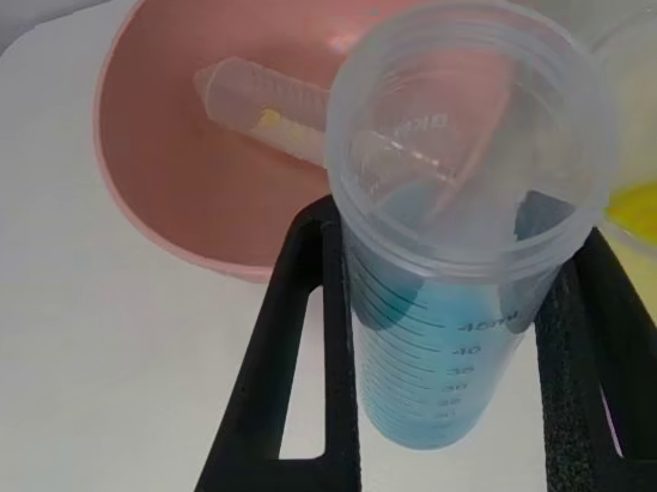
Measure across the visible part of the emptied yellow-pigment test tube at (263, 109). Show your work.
Actual span ≈ 2.8 cm
Opposite edges: (252, 138), (278, 71)
Span in pixels = √((278 - 252)² + (138 - 71)²) = 72 px
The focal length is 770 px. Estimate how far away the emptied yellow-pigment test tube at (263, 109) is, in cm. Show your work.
Depth = focal length × actual span / span in pixels = 770 × 2.8 / 72 = 29.9 cm
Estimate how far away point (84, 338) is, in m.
0.335
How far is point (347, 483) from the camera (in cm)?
7.8
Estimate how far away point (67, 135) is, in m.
0.376
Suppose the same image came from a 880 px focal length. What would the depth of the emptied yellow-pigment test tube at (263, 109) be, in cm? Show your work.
Depth = focal length × actual span / span in pixels = 880 × 2.8 / 72 = 34.2 cm
